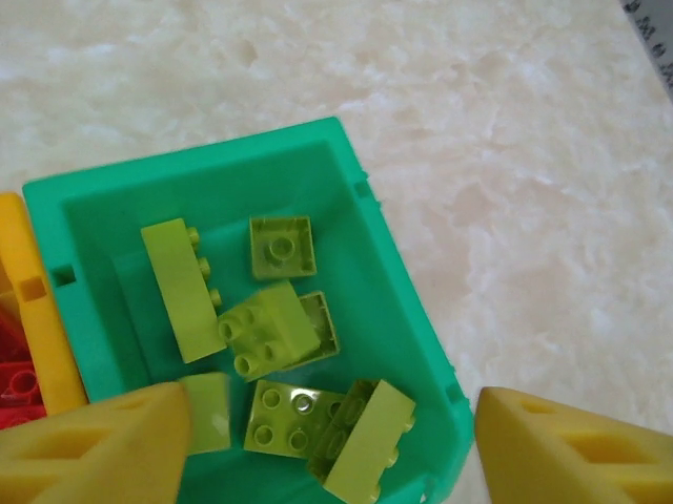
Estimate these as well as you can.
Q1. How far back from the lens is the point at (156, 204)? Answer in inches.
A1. 6.6in

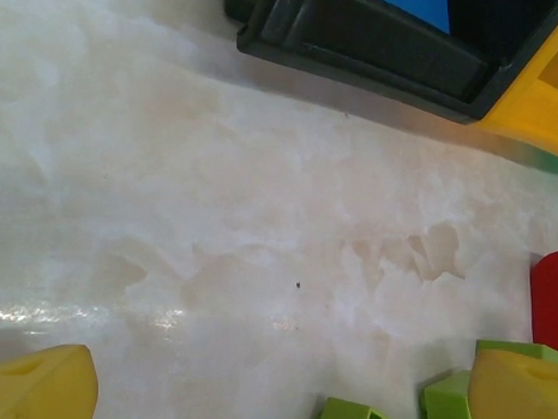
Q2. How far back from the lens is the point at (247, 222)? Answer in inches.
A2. 6.2in

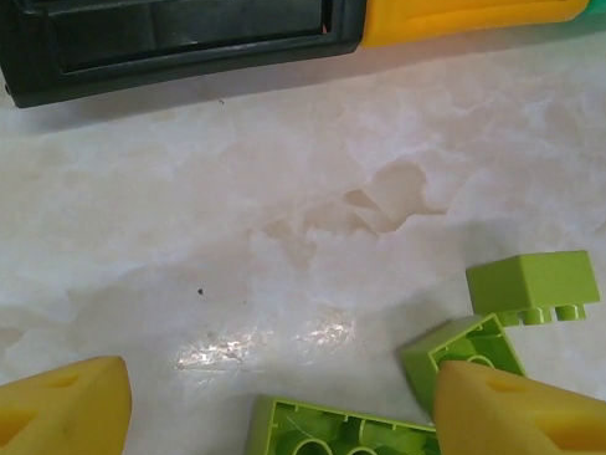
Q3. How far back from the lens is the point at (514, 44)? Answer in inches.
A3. 9.8in

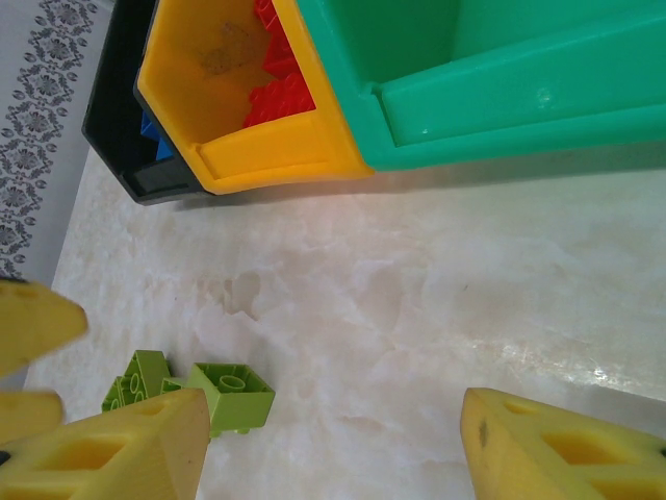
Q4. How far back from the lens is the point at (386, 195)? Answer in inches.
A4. 7.1in

